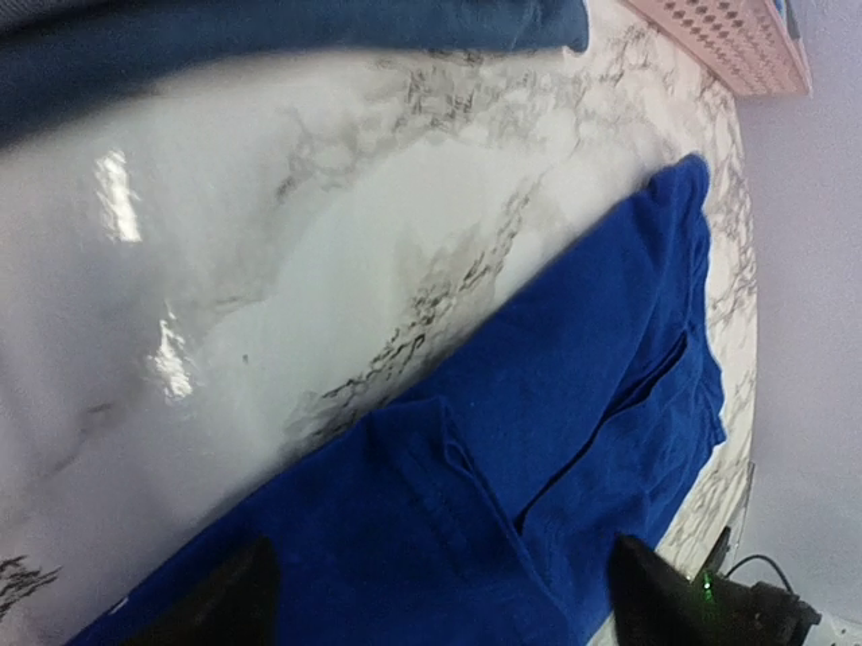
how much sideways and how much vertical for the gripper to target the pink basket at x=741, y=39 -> Just 21 cm right and 18 cm up.
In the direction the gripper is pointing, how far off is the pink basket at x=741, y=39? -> About 23 cm, forward only.
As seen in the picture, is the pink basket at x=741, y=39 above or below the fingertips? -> The pink basket at x=741, y=39 appears above the fingertips in the picture.
